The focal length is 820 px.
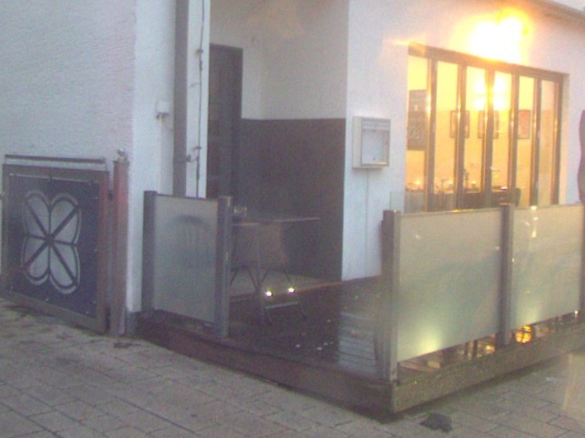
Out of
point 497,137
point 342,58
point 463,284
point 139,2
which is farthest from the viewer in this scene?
point 497,137

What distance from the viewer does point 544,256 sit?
6.33 m

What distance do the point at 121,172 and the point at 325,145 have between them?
278 cm

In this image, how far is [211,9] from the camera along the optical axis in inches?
254

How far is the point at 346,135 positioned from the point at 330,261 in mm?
1196

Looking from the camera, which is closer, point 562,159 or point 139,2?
point 139,2

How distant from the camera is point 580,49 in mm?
12190

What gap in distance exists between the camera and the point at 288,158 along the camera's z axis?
27.9 ft

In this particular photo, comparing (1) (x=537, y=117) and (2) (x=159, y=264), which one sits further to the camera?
(1) (x=537, y=117)

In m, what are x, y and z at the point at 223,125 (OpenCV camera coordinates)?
(-0.71, -0.91, 8.22)

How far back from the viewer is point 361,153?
26.7 feet

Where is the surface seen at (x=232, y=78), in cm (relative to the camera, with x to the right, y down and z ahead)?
(-62, -138, 832)

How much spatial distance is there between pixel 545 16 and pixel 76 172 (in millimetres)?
7446

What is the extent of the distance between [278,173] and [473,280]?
11.2 feet

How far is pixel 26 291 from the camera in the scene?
7.07 m

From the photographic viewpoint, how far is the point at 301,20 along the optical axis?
8.31m

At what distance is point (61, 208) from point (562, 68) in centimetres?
801

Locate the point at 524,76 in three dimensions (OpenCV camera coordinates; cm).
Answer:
(348, -213, 1319)

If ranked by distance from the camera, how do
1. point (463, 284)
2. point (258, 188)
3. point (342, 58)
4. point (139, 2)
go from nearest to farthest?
1. point (463, 284)
2. point (139, 2)
3. point (342, 58)
4. point (258, 188)

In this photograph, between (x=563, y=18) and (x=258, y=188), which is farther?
(x=563, y=18)

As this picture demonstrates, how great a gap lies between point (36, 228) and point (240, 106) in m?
2.49

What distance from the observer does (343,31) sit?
7996mm

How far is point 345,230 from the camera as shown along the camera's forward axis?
26.7 ft
